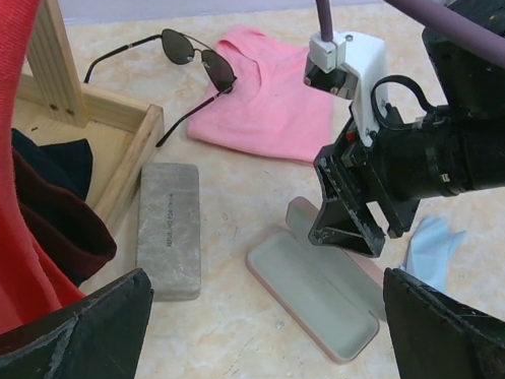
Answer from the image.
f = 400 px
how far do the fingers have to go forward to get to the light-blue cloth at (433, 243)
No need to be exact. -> I'd say 9in.
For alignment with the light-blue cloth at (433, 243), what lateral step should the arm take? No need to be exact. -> That's 9in to the right.
